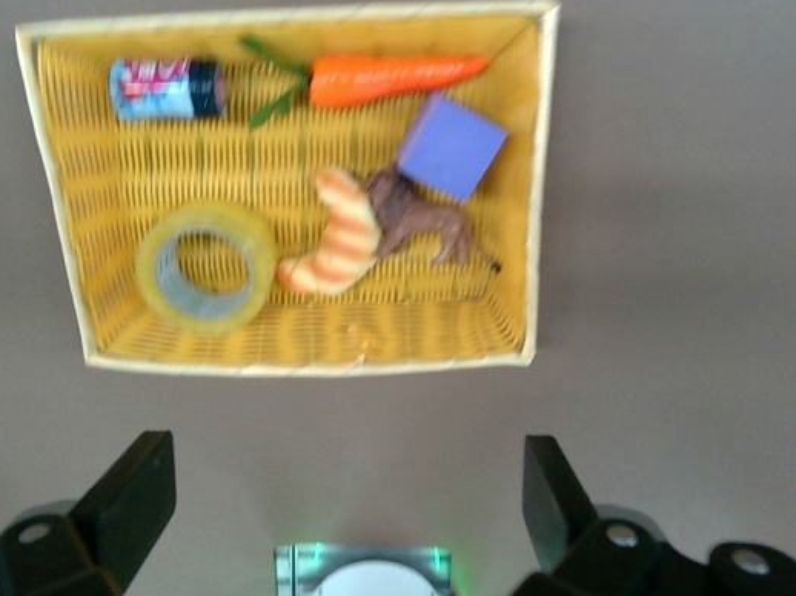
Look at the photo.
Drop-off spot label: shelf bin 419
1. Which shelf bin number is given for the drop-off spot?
The drop-off spot is shelf bin 419.
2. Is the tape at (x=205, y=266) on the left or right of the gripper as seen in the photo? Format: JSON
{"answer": "left"}
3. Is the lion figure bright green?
No, it's brown.
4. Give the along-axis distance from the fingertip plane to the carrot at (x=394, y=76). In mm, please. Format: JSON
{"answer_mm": 324}
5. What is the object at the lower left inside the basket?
It is a roll of tape.
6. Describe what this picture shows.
A yellow basket on a grey surface holds a toy carrot, a small cylinder with a colourful label, a blue-purple block, a brown lion figure, a striped croissant-like toy and a roll of tape, with black gripper fingers at the bottom of the view.
